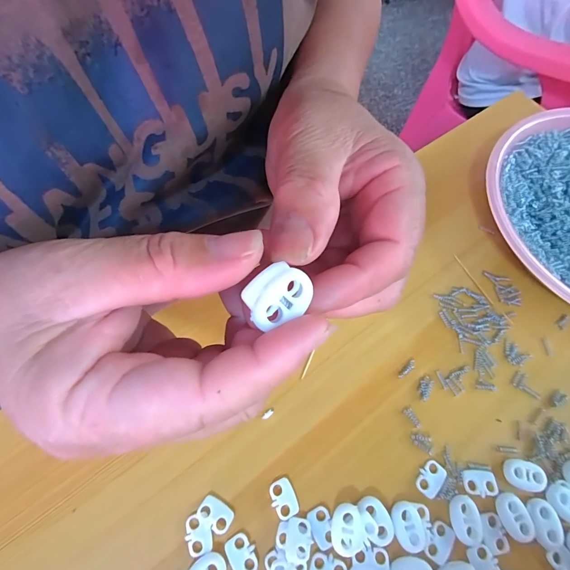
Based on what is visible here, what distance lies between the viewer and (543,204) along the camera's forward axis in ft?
0.791

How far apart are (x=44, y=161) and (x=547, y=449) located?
0.298m

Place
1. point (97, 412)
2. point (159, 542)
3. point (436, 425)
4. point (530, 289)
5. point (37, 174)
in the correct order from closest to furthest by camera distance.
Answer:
point (97, 412) → point (37, 174) → point (159, 542) → point (436, 425) → point (530, 289)

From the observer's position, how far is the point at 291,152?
0.119 metres

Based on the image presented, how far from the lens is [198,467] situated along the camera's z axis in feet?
0.595

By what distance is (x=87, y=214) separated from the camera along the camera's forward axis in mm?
167

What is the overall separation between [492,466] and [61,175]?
0.268m

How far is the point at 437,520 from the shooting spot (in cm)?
17.6

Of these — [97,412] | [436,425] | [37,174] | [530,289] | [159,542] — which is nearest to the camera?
[97,412]

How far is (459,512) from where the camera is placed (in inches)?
6.85

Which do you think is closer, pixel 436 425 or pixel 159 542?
pixel 159 542

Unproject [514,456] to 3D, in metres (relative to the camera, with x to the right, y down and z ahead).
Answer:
(0.133, 0.100, 0.189)

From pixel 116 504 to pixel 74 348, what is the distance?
13.6 cm

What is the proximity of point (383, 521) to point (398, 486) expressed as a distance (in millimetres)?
21

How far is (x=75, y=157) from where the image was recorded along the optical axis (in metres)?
0.141

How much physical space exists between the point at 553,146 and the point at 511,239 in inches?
4.32

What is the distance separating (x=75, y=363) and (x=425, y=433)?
0.186 meters

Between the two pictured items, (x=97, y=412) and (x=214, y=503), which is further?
(x=214, y=503)

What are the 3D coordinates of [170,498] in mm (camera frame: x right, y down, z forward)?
(-62, 115, 176)

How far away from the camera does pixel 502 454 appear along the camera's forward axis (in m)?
0.190

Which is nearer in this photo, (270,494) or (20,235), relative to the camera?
(20,235)

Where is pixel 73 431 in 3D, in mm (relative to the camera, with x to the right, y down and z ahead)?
(-53, 37, 81)

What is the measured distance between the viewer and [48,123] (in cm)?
12.9
